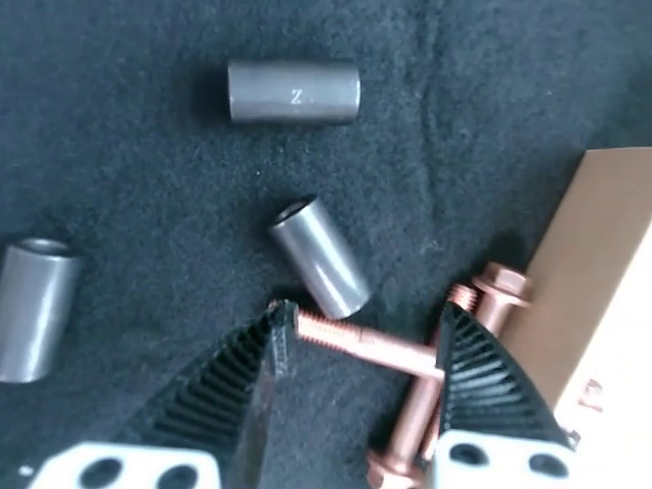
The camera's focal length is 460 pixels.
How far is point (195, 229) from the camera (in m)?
0.150
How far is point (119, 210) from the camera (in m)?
0.142
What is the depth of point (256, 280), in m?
0.158
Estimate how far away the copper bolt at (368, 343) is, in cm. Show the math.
Physical size ≈ 1.1 cm
Opposite edges: (364, 360), (373, 330)
Size in pixels = √((373 - 364)² + (360 - 330)²) = 31 px
Distance = focal length × physical size / size in pixels = 460 × 1.1 / 31 = 16.3 cm
